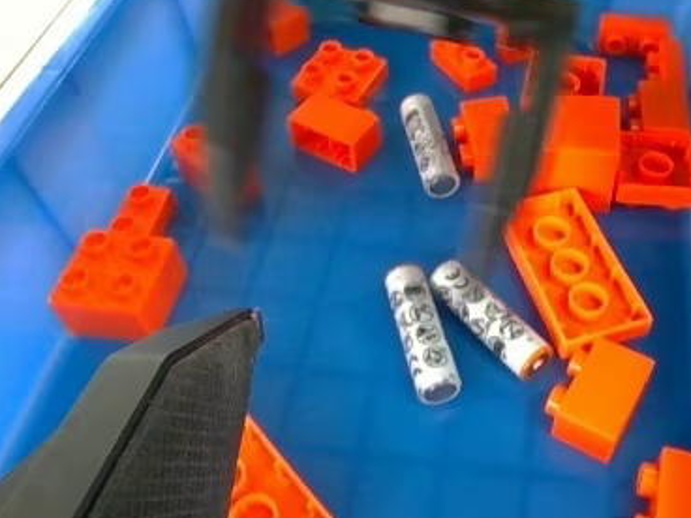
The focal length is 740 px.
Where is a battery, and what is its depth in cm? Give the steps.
Pixel: (492, 321)
Edge pixels: (439, 266), (540, 367)
Size in pixels = √((540 − 439)² + (367 − 266)²) = 143 px
Physical size ≈ 4.5 cm
Distance = focal length × physical size ÷ size in pixels = 740 × 4.5 ÷ 143 = 23.3 cm
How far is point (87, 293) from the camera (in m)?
0.219
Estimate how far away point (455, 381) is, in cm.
21.0
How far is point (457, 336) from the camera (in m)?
0.228
